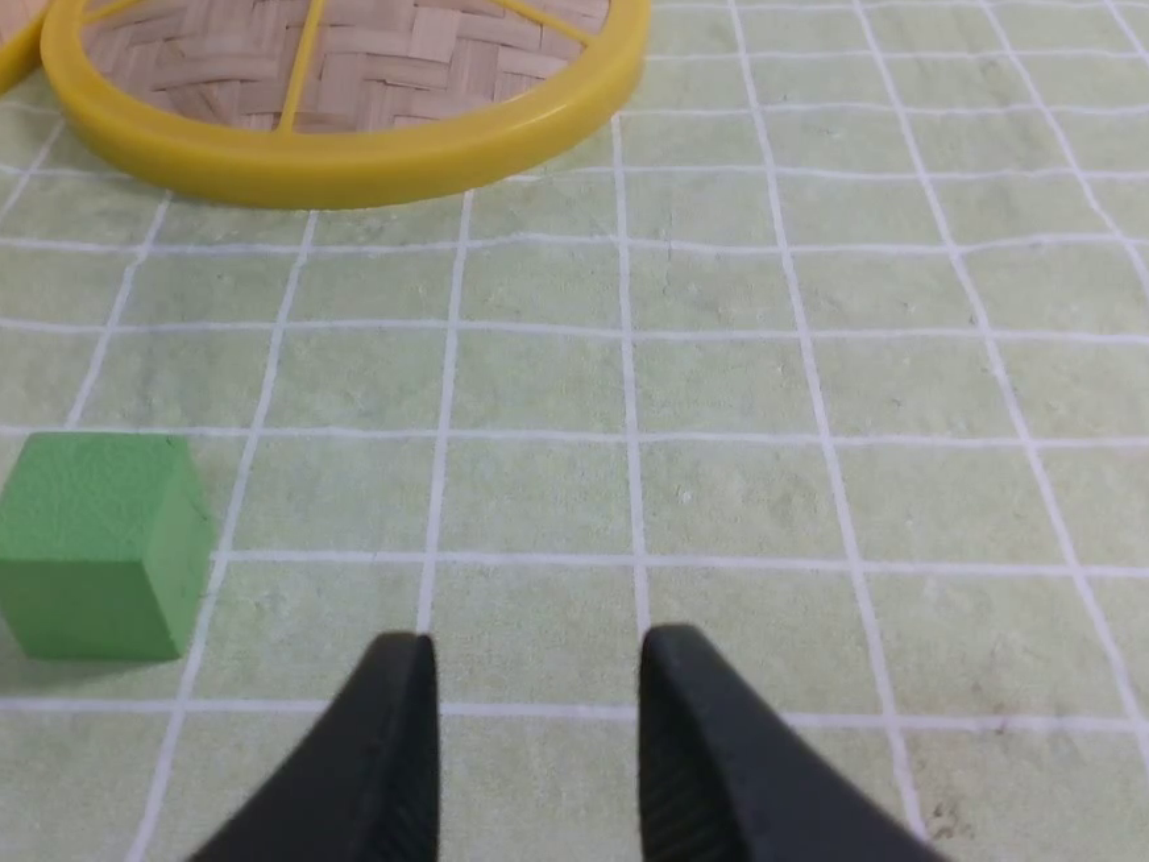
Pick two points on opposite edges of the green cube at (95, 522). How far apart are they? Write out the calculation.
Actual span ≈ 4.8 cm
Opposite edges: (92, 658), (97, 434)
Span in pixels = √((97 - 92)² + (658 - 434)²) = 224 px
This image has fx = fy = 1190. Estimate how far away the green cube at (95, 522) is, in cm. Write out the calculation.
Distance = focal length × actual span / span in pixels = 1190 × 4.8 / 224 = 25.5 cm
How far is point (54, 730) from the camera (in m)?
0.25
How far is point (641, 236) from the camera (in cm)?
36.5
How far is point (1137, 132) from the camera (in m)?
0.40
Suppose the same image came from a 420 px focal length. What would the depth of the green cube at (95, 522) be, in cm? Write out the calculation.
Distance = focal length × actual span / span in pixels = 420 × 4.8 / 224 = 9.0 cm
